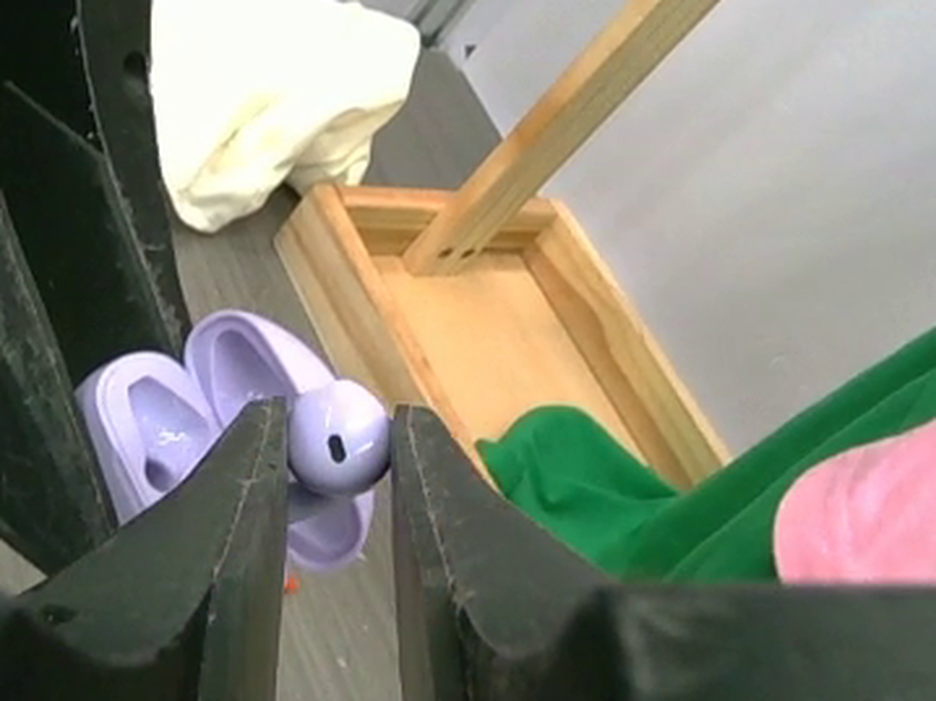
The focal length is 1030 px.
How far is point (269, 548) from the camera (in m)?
0.103
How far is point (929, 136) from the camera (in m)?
0.640
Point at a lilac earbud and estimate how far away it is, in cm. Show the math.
Pixel: (342, 428)
Edges: (340, 381), (340, 496)
Apparent span = 496 - 381 = 115 px
Actual span ≈ 1.6 cm
Distance = focal length * actual span / apparent span = 1030 * 1.6 / 115 = 14.3 cm
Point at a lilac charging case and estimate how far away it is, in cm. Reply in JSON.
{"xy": [155, 415], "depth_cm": 17.1}
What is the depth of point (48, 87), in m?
0.179
